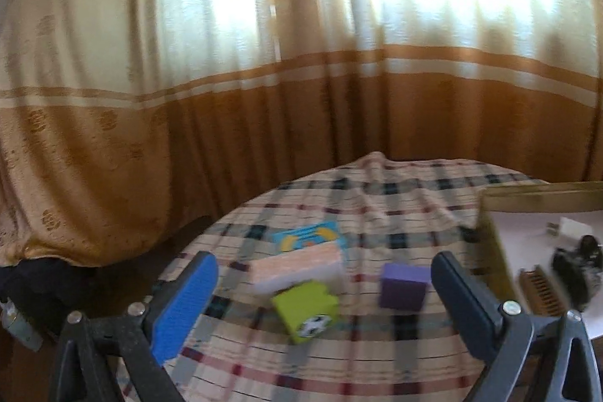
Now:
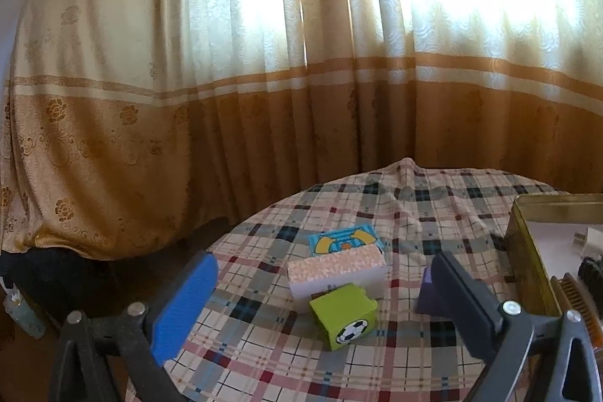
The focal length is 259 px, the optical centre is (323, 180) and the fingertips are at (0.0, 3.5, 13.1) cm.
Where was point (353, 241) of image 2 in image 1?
[316, 238]
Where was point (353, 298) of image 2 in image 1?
[314, 293]
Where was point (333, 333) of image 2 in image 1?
[294, 328]
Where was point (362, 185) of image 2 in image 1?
[331, 180]
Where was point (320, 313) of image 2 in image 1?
[283, 308]
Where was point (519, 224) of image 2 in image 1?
[488, 215]
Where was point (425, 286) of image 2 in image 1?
[389, 280]
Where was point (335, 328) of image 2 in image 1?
[296, 323]
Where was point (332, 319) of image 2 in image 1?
[294, 314]
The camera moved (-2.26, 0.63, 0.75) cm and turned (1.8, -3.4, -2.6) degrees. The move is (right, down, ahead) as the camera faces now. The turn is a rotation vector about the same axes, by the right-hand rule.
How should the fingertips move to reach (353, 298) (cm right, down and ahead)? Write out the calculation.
Same point in image 1: (314, 293)
Lens distortion: too large to triangulate
Depth by eye ~ 17.2 cm
Right of the camera ~ 2.2 cm
Down from the camera ~ 8.5 cm
From the fingertips = (right, down, depth) - fingertips = (2.2, 8.5, 17.2) - (0.0, 3.5, 13.1) = (2.2, 5.0, 4.1) cm
Between the fingers? no
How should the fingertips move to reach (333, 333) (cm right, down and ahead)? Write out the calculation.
Same point in image 1: (294, 328)
Lens distortion: too large to triangulate
Depth by eye ~ 14.9 cm
Right of the camera ~ 0.6 cm
Down from the camera ~ 10.0 cm
From the fingertips = (right, down, depth) - fingertips = (0.6, 10.0, 14.9) - (0.0, 3.5, 13.1) = (0.6, 6.5, 1.8) cm
Between the fingers? no
